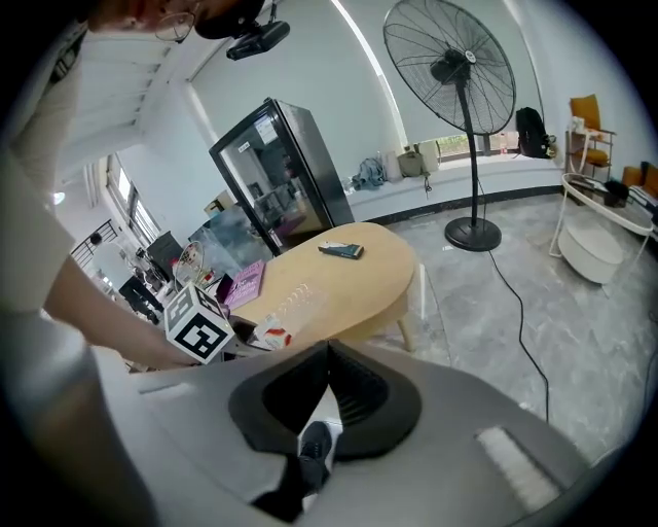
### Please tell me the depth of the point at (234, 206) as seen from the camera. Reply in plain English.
The point at (234, 206) appears at a camera distance of 149.6 centimeters.

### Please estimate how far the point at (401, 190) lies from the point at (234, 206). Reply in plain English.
distance from the point at (401, 190) to the point at (234, 206) is roughly 166.6 centimeters

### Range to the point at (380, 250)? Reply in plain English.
The z-distance from the camera to the point at (380, 250) is 44.2 centimeters.

